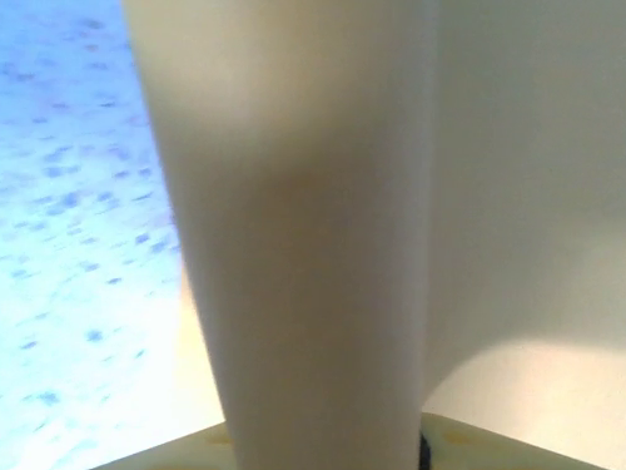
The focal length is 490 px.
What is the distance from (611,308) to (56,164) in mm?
126

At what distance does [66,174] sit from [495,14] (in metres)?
0.096

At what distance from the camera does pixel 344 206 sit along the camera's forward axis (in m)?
0.051

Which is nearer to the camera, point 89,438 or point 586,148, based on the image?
point 586,148

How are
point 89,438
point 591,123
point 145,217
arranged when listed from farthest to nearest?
point 89,438
point 145,217
point 591,123

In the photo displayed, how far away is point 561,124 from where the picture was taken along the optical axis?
91 mm

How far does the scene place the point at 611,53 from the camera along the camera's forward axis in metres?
0.086

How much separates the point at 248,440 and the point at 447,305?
0.059m

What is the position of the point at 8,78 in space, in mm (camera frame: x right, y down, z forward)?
(-66, -34, 109)

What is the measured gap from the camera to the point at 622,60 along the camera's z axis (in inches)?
3.41

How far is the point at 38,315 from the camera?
12.7cm

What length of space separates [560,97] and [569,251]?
31 mm

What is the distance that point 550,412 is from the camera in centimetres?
11.0

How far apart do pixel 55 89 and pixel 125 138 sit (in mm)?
18

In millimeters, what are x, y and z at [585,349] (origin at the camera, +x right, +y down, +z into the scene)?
(60, 25, 104)

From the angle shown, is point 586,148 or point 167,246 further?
point 167,246

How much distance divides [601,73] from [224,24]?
0.075 meters

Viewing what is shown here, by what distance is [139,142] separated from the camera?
0.354 ft

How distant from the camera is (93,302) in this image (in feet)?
0.402

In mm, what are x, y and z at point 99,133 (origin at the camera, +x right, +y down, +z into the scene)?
(-46, -22, 109)

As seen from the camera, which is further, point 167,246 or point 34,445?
point 34,445

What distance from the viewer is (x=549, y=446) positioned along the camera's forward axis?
11.3 cm

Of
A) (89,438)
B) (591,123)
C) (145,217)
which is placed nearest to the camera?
(591,123)
